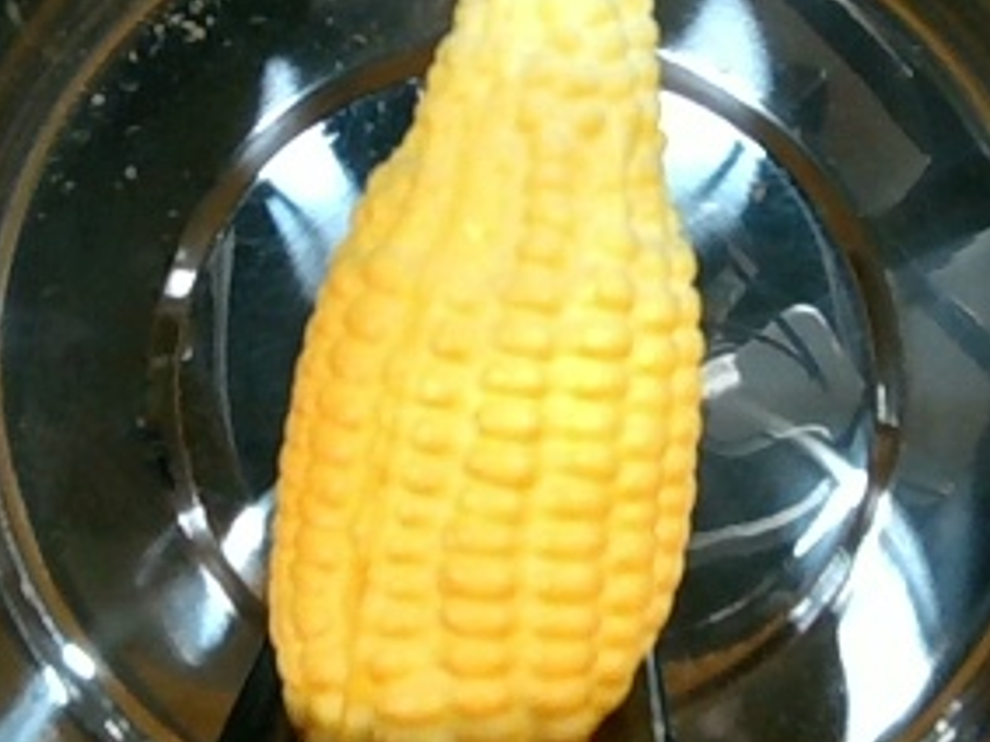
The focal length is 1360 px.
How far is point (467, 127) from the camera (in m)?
0.134
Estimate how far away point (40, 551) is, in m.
0.203
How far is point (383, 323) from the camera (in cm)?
13.1
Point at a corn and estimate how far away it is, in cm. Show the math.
Pixel: (491, 432)
Edges: (286, 444), (694, 481)
Span in pixels = √((694 − 286)² + (481 − 444)²) = 410 px
Actual span ≈ 4.1 cm
Distance = focal length × actual span ÷ span in pixels = 1360 × 4.1 ÷ 410 = 13.6 cm
